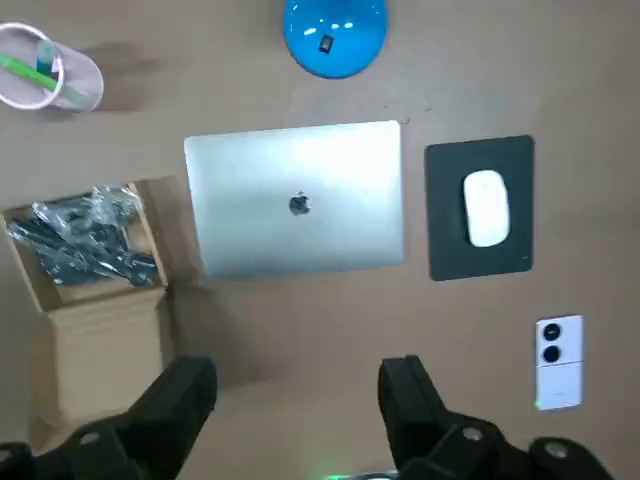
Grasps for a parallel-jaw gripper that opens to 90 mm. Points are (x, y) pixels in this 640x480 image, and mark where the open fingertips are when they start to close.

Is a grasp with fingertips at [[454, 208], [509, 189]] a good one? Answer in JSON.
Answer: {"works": true}

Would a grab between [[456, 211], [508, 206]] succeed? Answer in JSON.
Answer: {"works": true}

